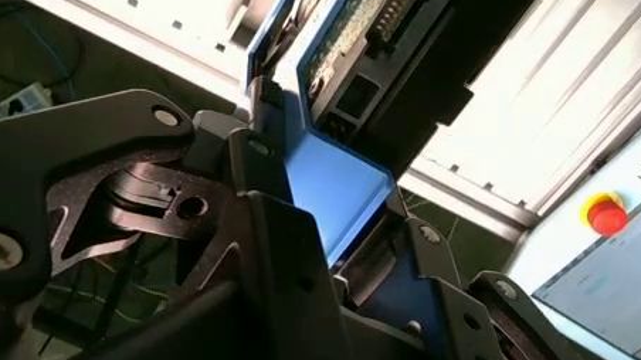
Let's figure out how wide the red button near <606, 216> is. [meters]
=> It's about 0.029 meters across.
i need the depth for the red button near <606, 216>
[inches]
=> Looks like 18.6 inches.
